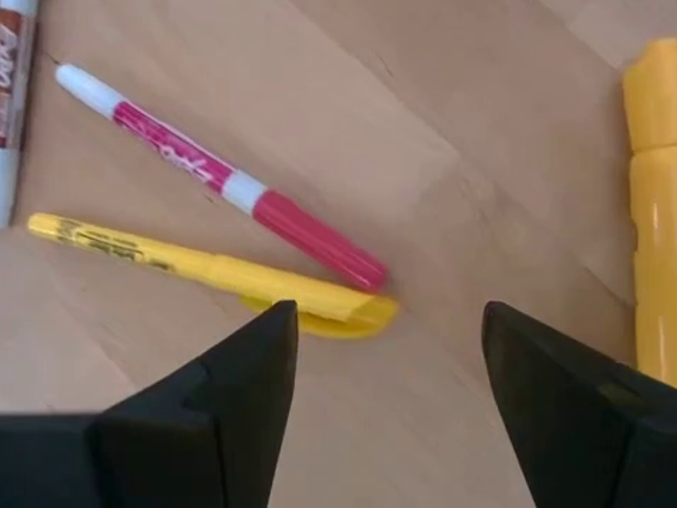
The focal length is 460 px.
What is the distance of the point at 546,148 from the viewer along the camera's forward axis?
5.32 inches

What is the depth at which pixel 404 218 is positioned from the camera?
0.145m

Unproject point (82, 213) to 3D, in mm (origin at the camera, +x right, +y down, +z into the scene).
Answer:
(-95, -15, 171)

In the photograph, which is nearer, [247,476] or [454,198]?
[247,476]

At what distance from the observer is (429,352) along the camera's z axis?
0.479ft

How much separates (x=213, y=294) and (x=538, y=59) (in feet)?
0.424

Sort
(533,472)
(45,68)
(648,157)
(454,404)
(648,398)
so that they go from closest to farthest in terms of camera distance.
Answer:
(648,398) < (533,472) < (648,157) < (454,404) < (45,68)

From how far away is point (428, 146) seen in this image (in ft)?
0.467

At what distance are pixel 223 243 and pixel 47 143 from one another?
0.081m

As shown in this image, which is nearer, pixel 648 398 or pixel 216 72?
pixel 648 398

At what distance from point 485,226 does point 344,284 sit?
0.049m

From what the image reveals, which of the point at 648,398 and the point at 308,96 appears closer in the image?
the point at 648,398

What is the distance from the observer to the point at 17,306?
0.589 feet

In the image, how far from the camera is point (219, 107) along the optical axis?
0.157 metres

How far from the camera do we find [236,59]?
15.5 centimetres

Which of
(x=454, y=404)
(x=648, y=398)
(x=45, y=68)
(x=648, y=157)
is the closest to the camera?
(x=648, y=398)

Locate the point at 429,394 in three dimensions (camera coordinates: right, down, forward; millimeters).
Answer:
(30, 45, 147)

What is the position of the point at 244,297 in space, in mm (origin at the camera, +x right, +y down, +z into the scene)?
(-31, 14, 155)

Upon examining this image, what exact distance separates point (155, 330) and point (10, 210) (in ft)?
0.245

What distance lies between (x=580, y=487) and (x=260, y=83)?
14.1cm

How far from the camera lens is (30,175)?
0.175 metres

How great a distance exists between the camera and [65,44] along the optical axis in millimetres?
169
